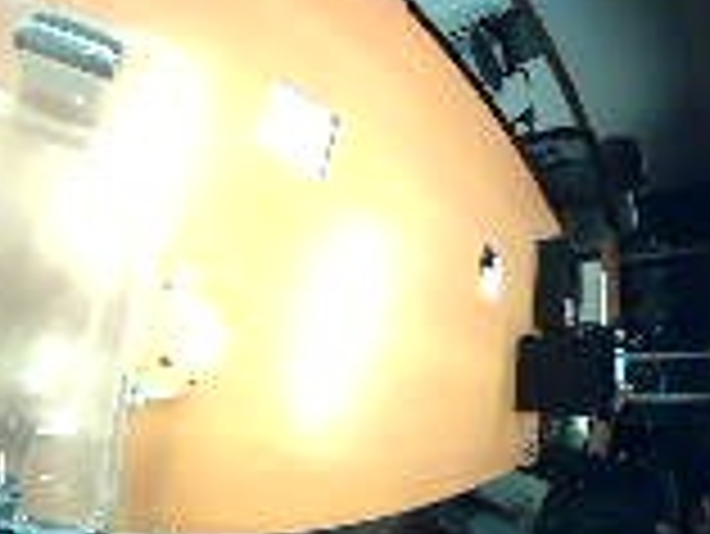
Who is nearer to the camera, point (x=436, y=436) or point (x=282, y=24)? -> Point (x=282, y=24)
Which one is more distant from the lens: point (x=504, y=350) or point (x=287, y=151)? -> Point (x=504, y=350)
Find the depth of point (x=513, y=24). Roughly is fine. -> 2113 millimetres
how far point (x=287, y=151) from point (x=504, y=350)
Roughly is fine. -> 995 millimetres
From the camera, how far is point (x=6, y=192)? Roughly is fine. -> 255 millimetres
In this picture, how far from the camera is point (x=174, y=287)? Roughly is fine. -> 395 millimetres
